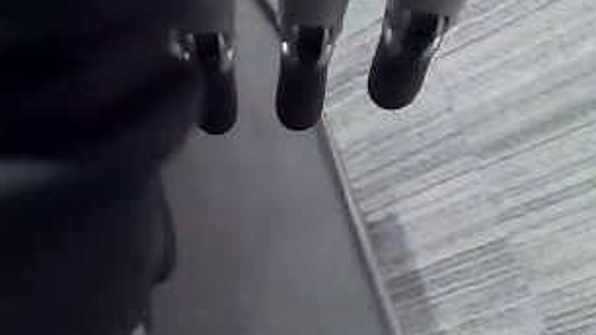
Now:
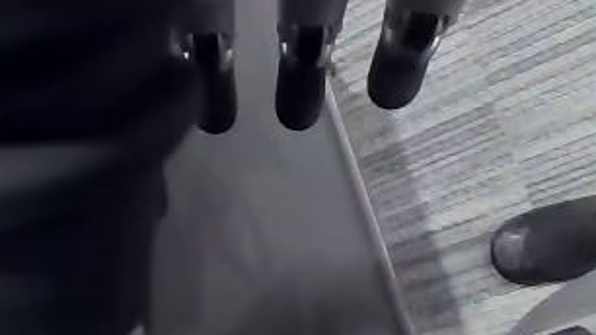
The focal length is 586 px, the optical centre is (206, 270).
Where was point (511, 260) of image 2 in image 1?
out of view
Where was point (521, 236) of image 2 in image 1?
out of view
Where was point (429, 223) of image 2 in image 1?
out of view
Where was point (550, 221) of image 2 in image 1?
out of view
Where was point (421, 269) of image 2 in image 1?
out of view
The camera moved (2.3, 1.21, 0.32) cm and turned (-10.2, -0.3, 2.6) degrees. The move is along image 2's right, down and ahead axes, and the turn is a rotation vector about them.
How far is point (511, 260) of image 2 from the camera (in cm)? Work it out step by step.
Match in image 1: out of view, so can't triangulate
Estimated depth: about 52.6 cm
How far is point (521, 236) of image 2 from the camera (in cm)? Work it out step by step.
Match in image 1: out of view, so can't triangulate
Estimated depth: about 52.0 cm
